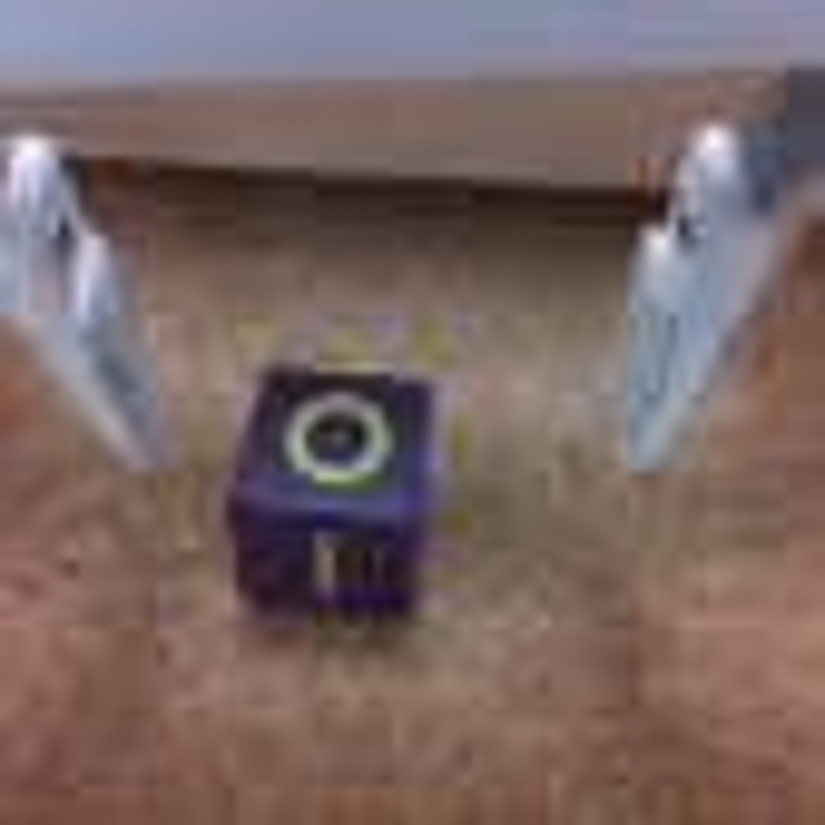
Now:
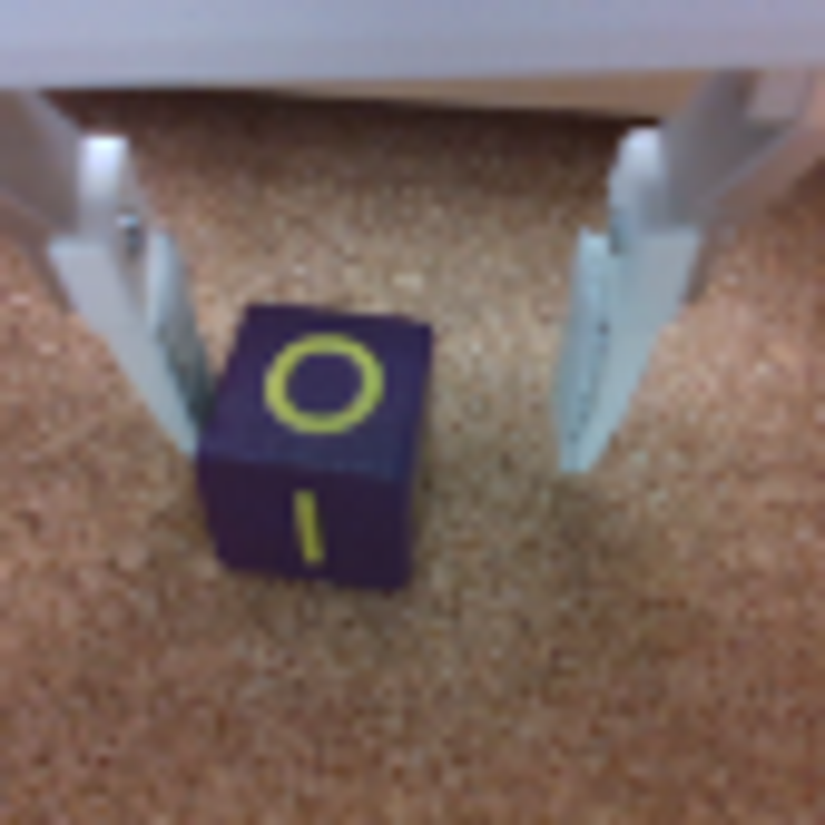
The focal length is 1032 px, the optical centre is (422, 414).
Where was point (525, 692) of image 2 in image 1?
[519, 703]
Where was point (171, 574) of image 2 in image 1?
[199, 611]
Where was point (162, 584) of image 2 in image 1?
[191, 620]
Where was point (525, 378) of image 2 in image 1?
[505, 425]
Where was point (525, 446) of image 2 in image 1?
[505, 486]
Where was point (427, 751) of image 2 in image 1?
[436, 758]
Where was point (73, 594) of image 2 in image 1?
[112, 631]
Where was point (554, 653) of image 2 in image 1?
[545, 667]
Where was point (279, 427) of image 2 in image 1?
[300, 477]
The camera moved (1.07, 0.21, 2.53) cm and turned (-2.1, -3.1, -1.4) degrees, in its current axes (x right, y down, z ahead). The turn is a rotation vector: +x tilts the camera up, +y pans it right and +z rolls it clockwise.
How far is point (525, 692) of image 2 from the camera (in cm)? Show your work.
Match in image 1: (519, 703)
Lens distortion: small
Corrected for the turn = (519, 703) rotated by (2.1, 3.1, 1.4) degrees = (568, 667)
Shift in x = 568 − 525 = 43 px
Pixels from centre = 568 − 422 = 146 px
Depth = (focal length × move right − pixels from centre × move ahead) / shift = (1032 × 1.07 − 146 × 2.53) / 43 = (1104.24 − 369.38) / 43 = 734.86 / 43 = 17.1 cm
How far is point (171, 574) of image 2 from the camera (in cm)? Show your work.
Match in image 1: (199, 611)
Lens distortion: small
Corrected for the turn = (199, 611) rotated by (2.1, 3.1, 1.4) degrees = (254, 566)
Shift in x = 254 − 171 = 83 px
Pixels from centre = 254 − 422 = -168 px
Depth = (focal length × move right − pixels from centre × move ahead) / shift = (1032 × 1.07 − (-168) × 2.53) / 83 = (1104.24 − (-425.04)) / 83 = 1529.28 / 83 = 18.4 cm
